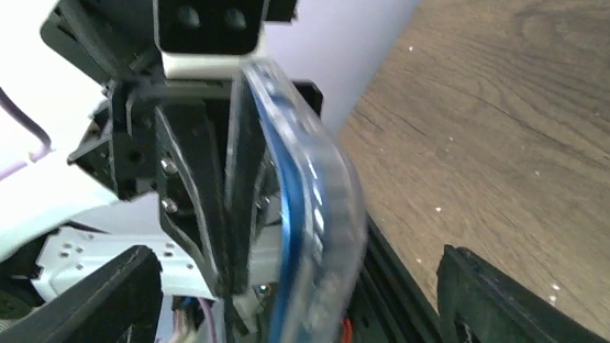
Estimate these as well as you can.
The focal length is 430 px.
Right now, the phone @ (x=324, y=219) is 3 centimeters from the gripper tips.
